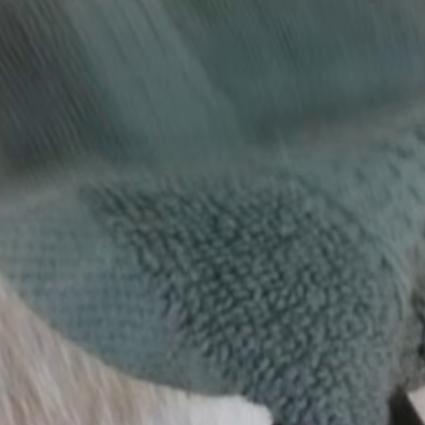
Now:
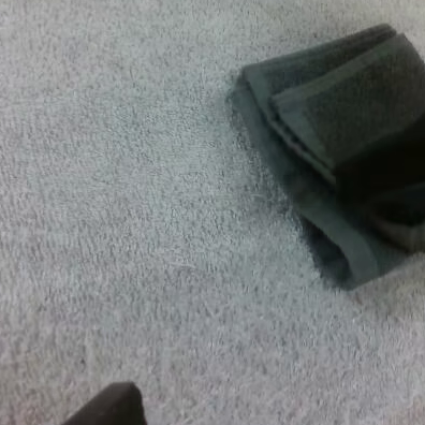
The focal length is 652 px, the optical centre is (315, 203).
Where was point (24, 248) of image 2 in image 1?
out of view
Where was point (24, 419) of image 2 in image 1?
out of view
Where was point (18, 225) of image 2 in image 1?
out of view
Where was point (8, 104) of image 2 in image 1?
out of view
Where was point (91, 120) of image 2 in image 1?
out of view
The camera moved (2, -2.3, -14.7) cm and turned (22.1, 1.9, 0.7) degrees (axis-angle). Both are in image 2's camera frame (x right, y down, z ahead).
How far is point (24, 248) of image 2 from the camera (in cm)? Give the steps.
In image 1: out of view, so can't triangulate
Estimated depth ≈ 30.1 cm
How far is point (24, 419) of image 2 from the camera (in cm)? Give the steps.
In image 1: out of view, so can't triangulate
Estimated depth ≈ 27.9 cm
